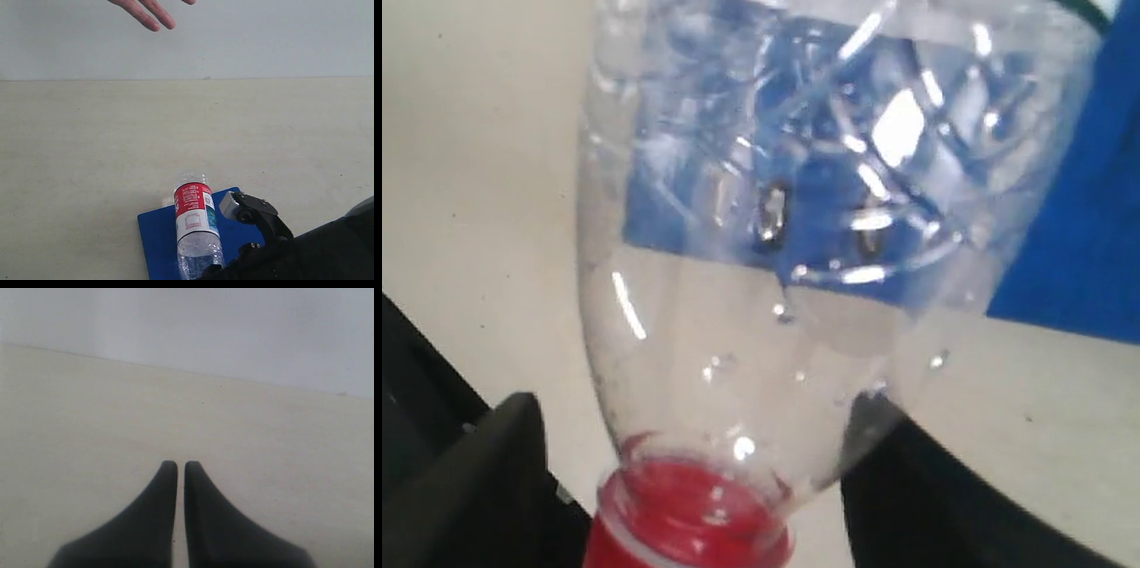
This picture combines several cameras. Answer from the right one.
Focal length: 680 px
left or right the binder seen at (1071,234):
right
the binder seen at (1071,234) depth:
4 inches
